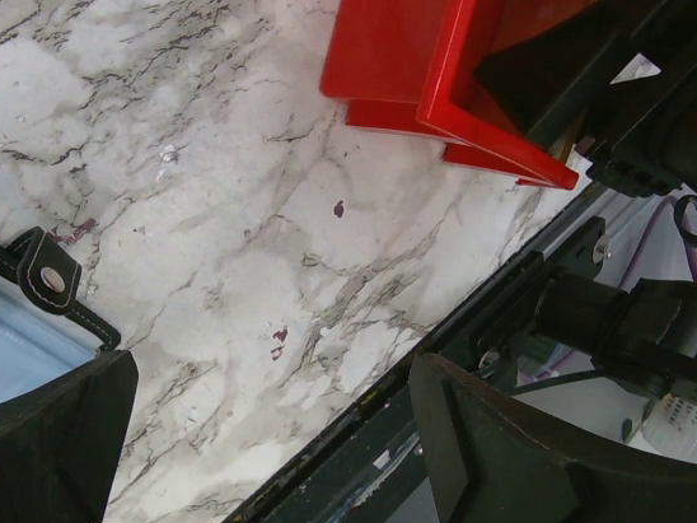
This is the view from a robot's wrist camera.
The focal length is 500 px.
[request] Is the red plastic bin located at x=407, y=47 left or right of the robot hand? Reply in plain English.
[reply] Horizontally, the red plastic bin located at x=407, y=47 is offset from the gripper to the right.
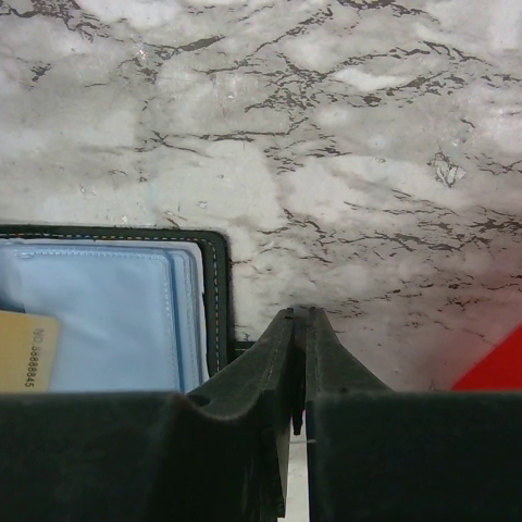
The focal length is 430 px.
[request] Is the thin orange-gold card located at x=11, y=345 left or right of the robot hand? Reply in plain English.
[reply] Horizontally, the thin orange-gold card located at x=11, y=345 is offset from the gripper to the left.
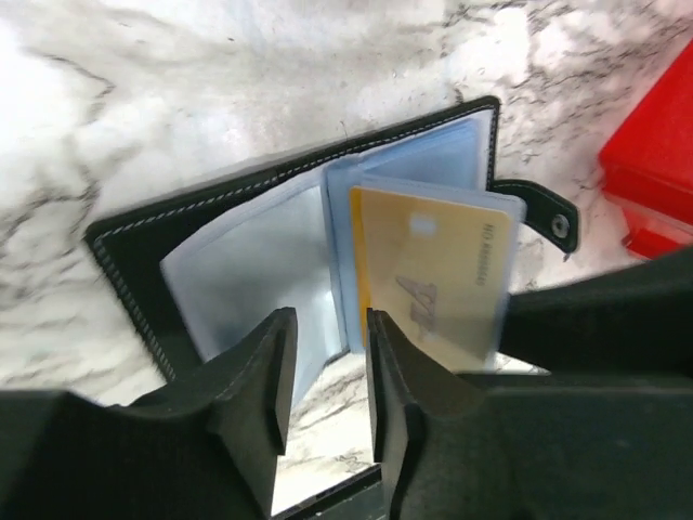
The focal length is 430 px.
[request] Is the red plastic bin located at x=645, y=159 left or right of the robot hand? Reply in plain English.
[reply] Horizontally, the red plastic bin located at x=645, y=159 is offset from the gripper to the right.
